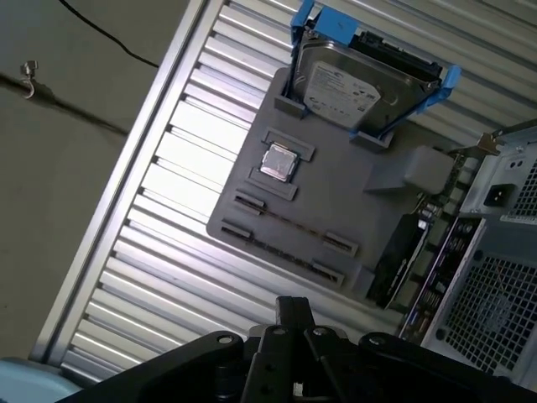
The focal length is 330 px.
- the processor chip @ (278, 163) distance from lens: 35.9 cm.
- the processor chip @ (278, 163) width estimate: 3.4 cm.
